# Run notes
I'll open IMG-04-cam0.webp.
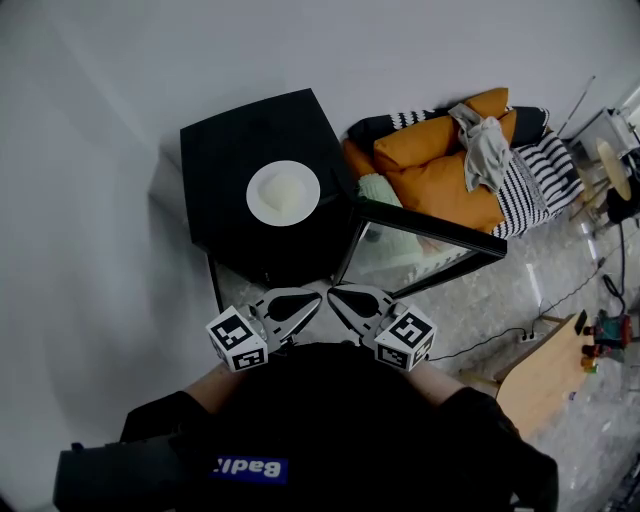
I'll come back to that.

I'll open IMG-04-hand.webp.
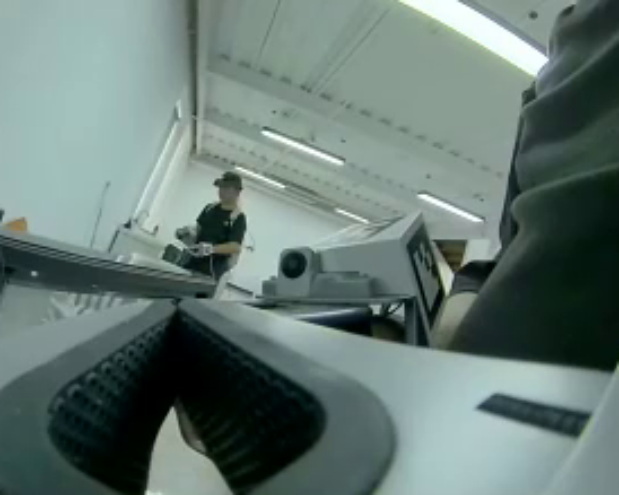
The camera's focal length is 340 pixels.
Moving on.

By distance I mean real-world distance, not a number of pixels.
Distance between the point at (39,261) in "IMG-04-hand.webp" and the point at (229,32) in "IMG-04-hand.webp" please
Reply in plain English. I'd say 10.6 feet.
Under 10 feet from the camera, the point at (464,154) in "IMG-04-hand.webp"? no
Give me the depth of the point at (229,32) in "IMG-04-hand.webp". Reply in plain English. The depth is 8.9 feet.
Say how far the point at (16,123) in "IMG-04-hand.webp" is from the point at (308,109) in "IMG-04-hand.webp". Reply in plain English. It's about 10.3 feet.
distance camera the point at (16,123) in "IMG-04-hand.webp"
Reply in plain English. 2.6 feet or so.
